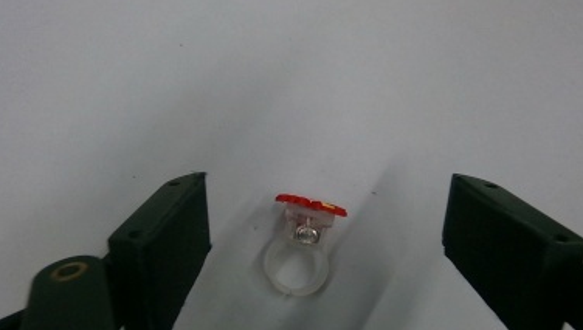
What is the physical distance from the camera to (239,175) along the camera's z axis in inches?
5.26

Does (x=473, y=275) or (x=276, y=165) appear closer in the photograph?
(x=473, y=275)

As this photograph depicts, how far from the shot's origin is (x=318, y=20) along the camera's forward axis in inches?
6.39

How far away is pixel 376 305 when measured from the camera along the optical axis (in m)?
0.122

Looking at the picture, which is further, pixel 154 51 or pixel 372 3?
pixel 372 3

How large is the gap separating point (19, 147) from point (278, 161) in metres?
0.098

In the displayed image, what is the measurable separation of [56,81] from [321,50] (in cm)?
11.3

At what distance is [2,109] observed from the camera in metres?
0.133

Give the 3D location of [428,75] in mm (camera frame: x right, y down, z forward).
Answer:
(65, -43, 158)

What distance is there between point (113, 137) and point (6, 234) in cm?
4.9

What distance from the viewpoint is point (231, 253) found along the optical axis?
124 millimetres

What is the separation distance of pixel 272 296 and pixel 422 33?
14.2cm

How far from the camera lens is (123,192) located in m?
0.127

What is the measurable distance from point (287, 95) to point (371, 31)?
2.18 inches

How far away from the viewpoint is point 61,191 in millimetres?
125

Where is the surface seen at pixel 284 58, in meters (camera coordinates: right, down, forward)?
(-0.003, -0.048, 0.153)

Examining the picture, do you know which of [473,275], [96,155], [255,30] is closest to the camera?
[473,275]

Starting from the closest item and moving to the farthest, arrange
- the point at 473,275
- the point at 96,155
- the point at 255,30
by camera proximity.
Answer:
the point at 473,275 → the point at 96,155 → the point at 255,30

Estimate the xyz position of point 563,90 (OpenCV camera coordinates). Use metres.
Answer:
(0.134, -0.037, 0.163)

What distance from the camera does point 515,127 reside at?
0.153 meters

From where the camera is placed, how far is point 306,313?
0.119 m

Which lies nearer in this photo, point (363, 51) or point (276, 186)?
point (276, 186)

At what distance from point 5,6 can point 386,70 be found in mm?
169
